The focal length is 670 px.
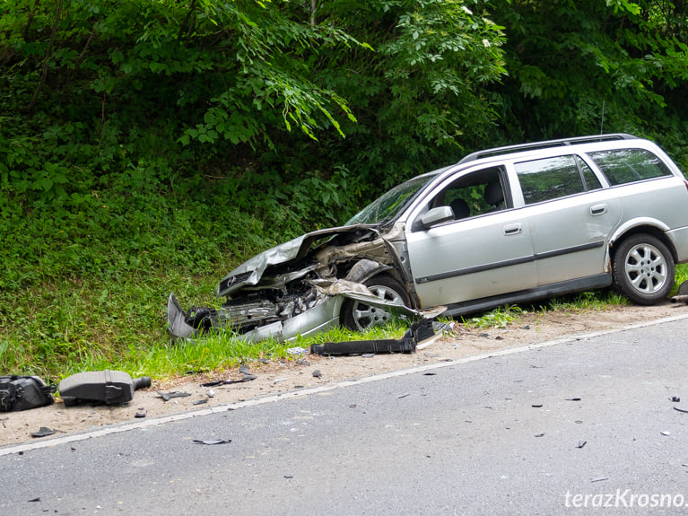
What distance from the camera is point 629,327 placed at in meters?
6.71

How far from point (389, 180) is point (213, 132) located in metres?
3.38

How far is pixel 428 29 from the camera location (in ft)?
31.1

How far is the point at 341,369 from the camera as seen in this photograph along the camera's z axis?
18.7 ft

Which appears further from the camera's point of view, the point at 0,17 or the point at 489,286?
the point at 0,17

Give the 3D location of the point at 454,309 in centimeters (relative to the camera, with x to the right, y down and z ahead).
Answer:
(116, 54, 710)

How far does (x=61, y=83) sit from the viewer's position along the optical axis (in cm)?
1123

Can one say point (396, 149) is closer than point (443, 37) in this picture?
No

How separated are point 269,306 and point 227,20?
13.5 feet

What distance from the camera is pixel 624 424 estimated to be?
407cm

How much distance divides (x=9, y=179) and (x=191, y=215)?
258 centimetres

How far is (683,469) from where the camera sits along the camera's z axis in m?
3.41

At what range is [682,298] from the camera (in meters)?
7.64

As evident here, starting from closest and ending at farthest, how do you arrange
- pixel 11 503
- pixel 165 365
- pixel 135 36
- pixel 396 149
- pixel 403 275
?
pixel 11 503
pixel 165 365
pixel 403 275
pixel 135 36
pixel 396 149

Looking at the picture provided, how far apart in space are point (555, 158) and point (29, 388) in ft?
19.4

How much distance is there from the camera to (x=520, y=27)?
11438 mm

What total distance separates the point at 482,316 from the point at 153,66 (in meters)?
5.71

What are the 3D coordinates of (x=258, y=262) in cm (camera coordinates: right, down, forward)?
(-88, 5, 687)

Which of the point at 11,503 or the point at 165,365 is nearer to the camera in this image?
the point at 11,503

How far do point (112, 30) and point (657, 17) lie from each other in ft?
34.0

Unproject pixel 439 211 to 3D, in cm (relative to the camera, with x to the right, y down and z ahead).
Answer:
(96, -47, 683)

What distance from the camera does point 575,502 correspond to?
3.10 meters

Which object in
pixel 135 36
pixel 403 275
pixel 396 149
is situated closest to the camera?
pixel 403 275
